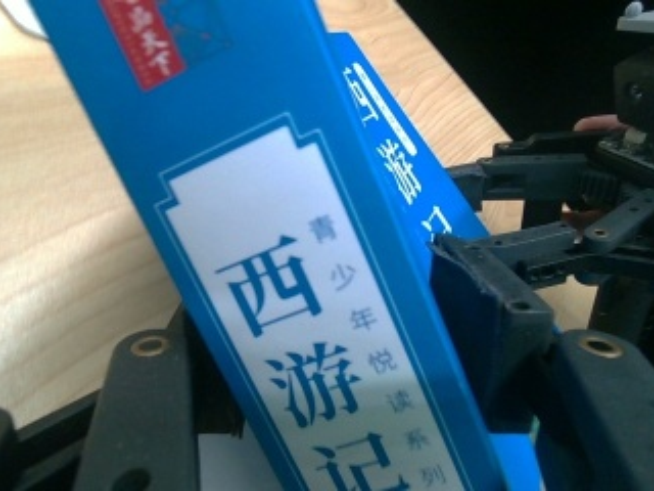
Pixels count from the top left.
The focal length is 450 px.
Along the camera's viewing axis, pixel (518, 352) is 0.074m out.
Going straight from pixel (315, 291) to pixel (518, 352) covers 0.036m.
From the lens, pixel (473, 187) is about 0.221m away.
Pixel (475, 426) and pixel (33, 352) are 0.123m apart.
